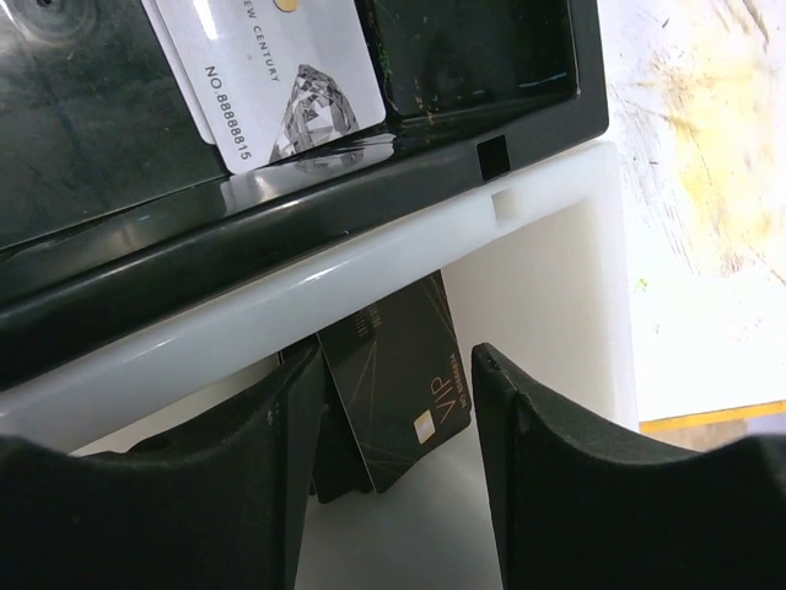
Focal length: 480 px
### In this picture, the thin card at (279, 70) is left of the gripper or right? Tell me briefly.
left

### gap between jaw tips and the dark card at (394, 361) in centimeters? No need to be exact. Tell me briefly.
Looks like 2 cm.

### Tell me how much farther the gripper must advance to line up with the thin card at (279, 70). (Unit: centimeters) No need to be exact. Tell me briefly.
Roughly 5 cm ahead of the tips.

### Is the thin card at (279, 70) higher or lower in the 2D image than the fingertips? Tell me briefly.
The thin card at (279, 70) is higher in the 2D image.

